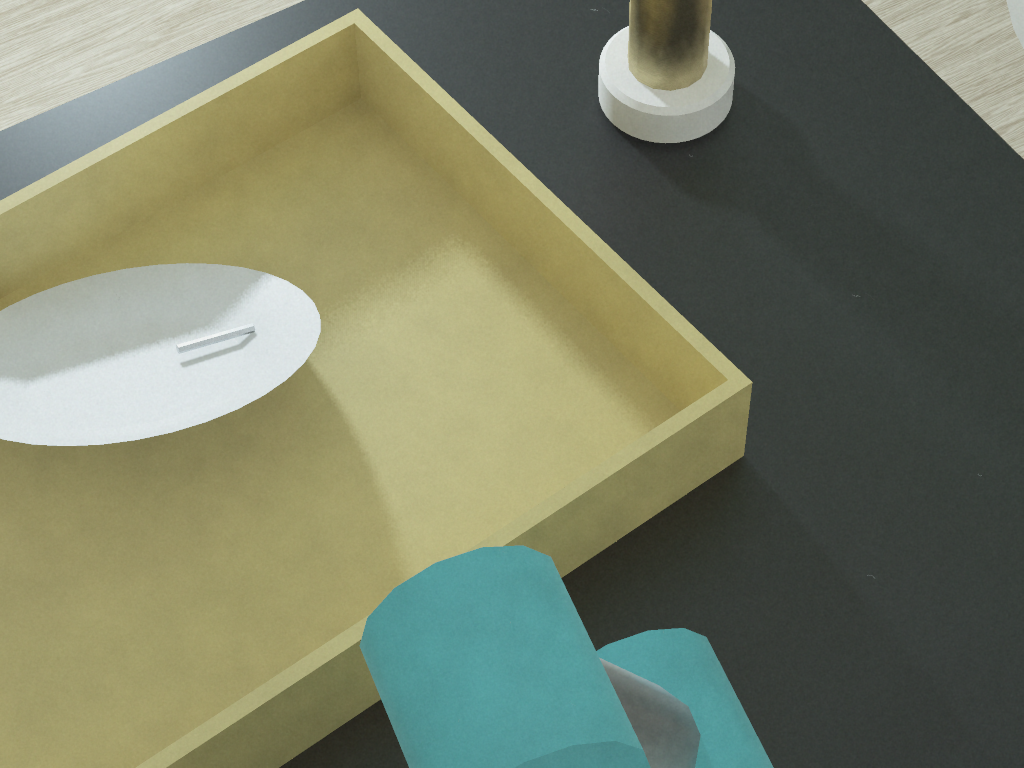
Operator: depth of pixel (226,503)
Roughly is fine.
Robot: Roughly 1.4 m.
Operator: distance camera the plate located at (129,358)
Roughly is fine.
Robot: Roughly 1.5 m.
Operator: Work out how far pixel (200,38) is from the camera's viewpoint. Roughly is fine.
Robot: Roughly 2.7 m.
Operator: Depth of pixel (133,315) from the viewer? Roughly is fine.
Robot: Roughly 1.5 m.
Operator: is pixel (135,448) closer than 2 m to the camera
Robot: Yes.
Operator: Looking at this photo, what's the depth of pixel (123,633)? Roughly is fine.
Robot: Roughly 1.4 m.
